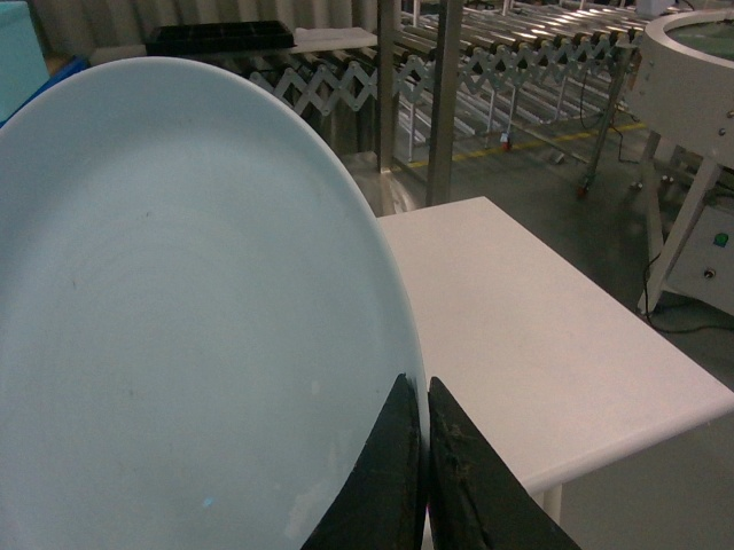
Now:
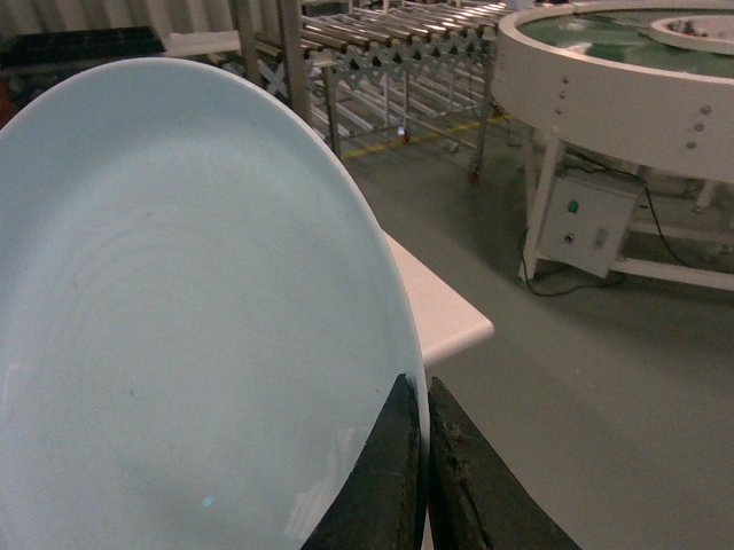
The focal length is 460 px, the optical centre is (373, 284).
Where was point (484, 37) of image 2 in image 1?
[617, 44]
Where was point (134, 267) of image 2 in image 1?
moved
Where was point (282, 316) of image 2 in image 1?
moved
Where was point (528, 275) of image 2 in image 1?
[648, 307]
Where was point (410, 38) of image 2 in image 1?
[538, 42]
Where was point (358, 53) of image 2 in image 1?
[484, 56]
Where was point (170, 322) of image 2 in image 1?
moved
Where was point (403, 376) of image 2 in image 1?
on the gripper
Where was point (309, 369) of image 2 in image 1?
moved
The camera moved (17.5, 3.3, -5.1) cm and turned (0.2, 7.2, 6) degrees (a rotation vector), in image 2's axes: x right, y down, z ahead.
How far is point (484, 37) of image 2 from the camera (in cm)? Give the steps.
Match in image 1: (617, 44)
Lens distortion: small
Without the rotation = (617, 44) rotated by (-0.2, -7.2, -6) degrees = (523, 39)
Shift in x = 523 − 484 = 39 px
Pixels from centre = 523 − 373 = 150 px
Depth = (focal length × move right − pixels from centre × move ahead) / shift = (460 × 17.5 − 150 × (-5.1)) / 39 = (8050 − (-765)) / 39 = 8815 / 39 = 226.0 cm
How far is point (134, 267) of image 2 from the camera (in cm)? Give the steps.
Match in image 1: it moved, so can't triangulate
Depth ≈ 13.9 cm
